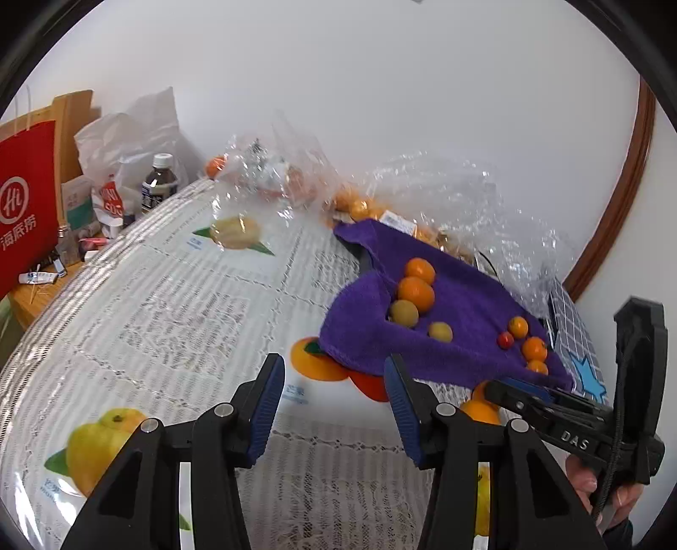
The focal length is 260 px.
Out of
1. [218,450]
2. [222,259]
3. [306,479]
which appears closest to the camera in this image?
[218,450]

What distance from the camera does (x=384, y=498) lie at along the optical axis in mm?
116

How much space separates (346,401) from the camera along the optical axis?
16.2cm

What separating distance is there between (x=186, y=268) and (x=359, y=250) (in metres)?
0.214

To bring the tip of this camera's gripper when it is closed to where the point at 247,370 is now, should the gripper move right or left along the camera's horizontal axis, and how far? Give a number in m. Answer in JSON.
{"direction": "left", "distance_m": 0.054}

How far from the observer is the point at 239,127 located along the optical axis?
0.411m

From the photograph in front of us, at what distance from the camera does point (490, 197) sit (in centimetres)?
44.8

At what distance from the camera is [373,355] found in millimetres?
183

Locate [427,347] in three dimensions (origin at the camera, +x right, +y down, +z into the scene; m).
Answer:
(0.071, 0.041, 0.187)

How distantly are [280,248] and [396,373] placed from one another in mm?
205

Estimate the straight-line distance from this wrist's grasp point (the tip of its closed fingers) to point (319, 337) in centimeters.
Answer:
5.1

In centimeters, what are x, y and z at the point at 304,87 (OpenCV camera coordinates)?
(-5.6, -37.8, 36.6)

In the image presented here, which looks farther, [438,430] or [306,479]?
[306,479]

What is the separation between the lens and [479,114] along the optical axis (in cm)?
36.8

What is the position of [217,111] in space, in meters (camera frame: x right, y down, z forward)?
(-0.233, -0.362, 0.386)

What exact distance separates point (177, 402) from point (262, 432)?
7.8 cm

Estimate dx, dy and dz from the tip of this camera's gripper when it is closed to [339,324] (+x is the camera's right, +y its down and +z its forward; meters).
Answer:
(0.004, -0.012, 0.056)

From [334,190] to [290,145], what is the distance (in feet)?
0.370

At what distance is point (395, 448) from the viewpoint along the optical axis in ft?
0.479

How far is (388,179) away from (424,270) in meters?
0.208

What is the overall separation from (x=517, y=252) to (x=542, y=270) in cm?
6.4

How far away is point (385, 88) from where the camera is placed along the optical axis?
1.187 ft

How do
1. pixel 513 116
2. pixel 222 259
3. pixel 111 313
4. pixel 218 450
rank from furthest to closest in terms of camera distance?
1. pixel 513 116
2. pixel 222 259
3. pixel 111 313
4. pixel 218 450

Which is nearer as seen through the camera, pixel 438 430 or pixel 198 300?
pixel 438 430

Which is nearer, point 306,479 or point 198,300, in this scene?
point 306,479

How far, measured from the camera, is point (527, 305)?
0.361 meters

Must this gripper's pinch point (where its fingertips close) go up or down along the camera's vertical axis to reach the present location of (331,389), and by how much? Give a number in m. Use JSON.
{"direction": "down", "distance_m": 0.029}
